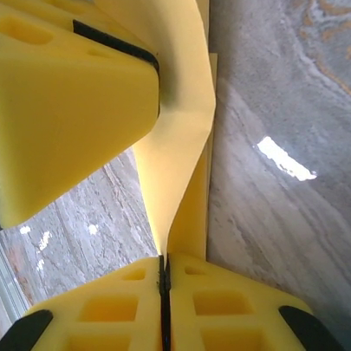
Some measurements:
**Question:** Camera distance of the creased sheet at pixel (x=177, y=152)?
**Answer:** 0.083 m.

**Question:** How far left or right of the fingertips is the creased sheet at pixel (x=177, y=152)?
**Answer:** Right by 0.003 m.

